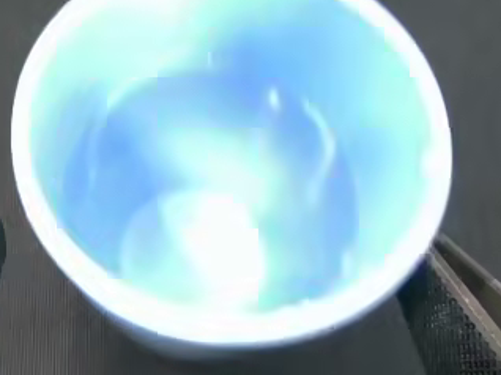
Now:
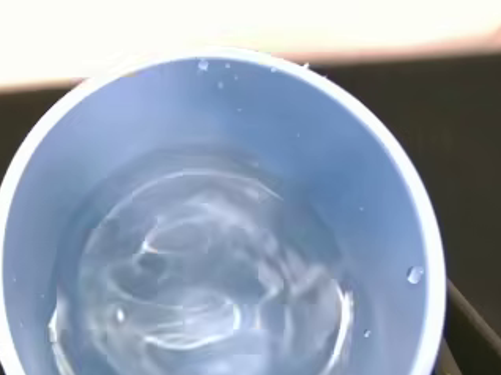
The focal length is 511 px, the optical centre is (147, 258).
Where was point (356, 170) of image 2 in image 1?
moved
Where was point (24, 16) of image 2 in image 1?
out of view
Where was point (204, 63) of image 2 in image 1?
moved
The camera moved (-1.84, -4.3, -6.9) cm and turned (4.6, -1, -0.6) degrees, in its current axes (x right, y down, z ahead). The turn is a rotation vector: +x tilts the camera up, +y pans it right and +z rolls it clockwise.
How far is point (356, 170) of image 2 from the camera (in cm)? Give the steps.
Same point in image 1: it moved, so can't triangulate
Depth ≈ 8.9 cm
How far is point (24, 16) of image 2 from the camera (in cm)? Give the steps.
Same point in image 1: out of view, so can't triangulate
Depth ≈ 29.1 cm
